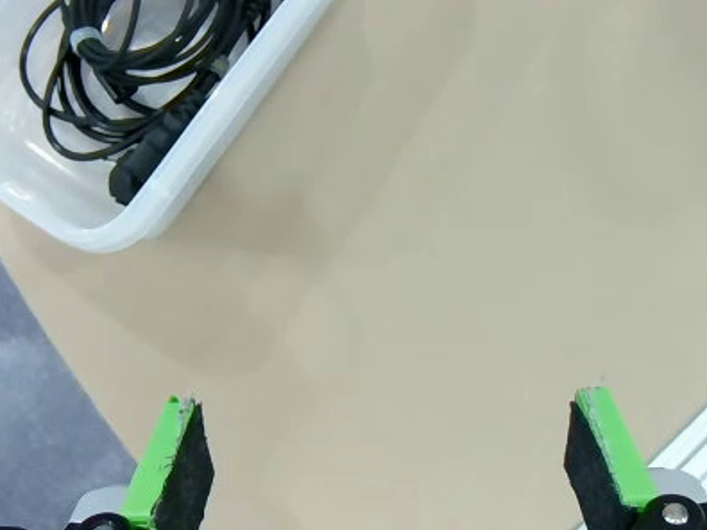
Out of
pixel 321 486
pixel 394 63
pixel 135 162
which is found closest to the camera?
pixel 135 162

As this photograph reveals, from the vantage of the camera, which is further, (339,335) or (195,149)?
(339,335)

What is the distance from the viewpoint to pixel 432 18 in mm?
450

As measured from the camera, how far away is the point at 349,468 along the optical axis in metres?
0.419

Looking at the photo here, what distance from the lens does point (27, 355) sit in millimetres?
1294

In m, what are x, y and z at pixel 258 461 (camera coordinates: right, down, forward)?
(-0.064, 0.131, 0.418)

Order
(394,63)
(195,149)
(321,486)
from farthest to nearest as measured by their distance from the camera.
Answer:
(394,63)
(321,486)
(195,149)

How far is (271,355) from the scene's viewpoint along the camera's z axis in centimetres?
42.5

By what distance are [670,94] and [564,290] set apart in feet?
0.593

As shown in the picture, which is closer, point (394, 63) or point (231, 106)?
point (231, 106)

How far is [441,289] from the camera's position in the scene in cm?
43.2

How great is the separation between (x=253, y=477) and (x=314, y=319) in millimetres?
114

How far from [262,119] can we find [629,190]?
0.881ft

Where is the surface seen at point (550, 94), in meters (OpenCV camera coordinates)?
(0.143, -0.124, 0.447)

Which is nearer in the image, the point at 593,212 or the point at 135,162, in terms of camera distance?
the point at 135,162

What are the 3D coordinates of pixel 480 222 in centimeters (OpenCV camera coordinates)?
(8.7, -2.9, 43.7)

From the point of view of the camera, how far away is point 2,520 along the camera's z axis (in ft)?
4.125

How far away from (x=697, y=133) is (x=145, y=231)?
40.2cm

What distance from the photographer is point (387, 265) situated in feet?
1.419

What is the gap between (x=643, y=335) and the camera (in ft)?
1.417

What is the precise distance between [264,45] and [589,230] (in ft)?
0.843

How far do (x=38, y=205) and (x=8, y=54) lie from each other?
170 mm

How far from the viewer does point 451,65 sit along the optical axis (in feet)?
1.466
